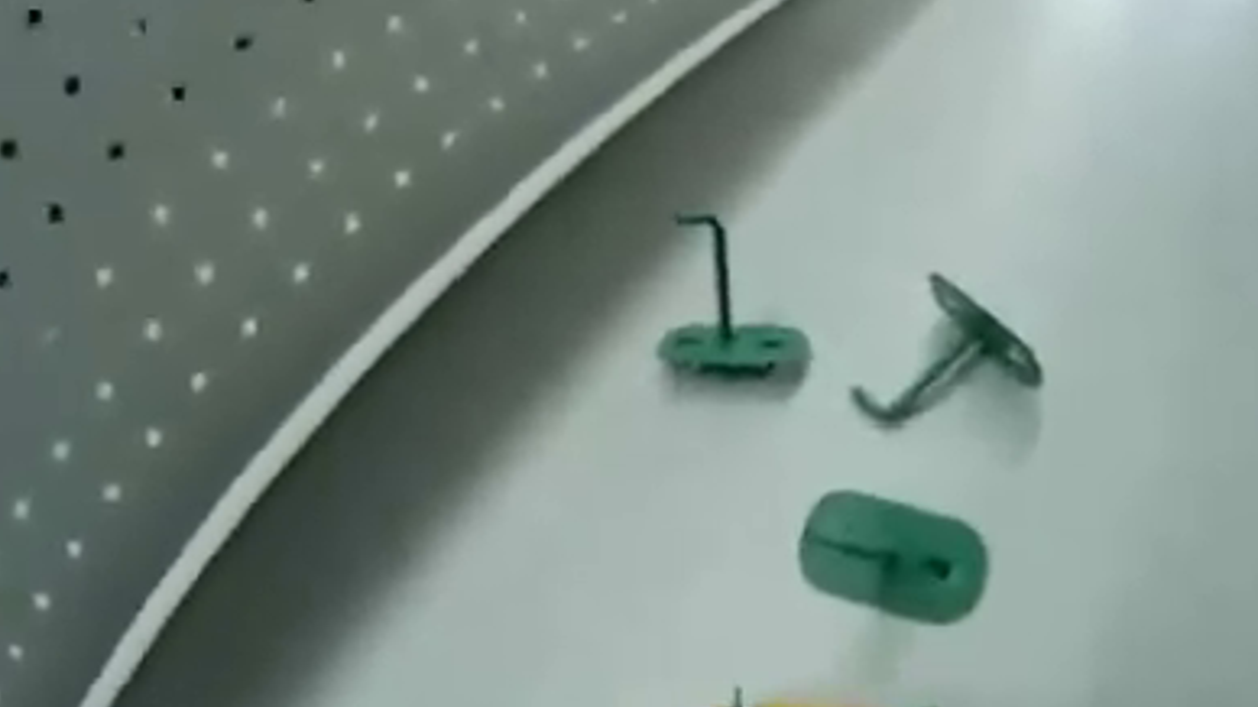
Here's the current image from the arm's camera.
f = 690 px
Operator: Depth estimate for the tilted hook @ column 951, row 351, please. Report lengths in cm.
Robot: 19.3 cm.
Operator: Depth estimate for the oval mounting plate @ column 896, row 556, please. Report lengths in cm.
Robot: 15.5 cm.
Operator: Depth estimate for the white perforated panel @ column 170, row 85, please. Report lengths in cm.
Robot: 13.7 cm.
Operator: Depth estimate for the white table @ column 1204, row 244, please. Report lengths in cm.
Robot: 20.2 cm.
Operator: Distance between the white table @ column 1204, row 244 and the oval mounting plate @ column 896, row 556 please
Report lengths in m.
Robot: 0.168 m.
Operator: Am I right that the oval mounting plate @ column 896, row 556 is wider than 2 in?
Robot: No.
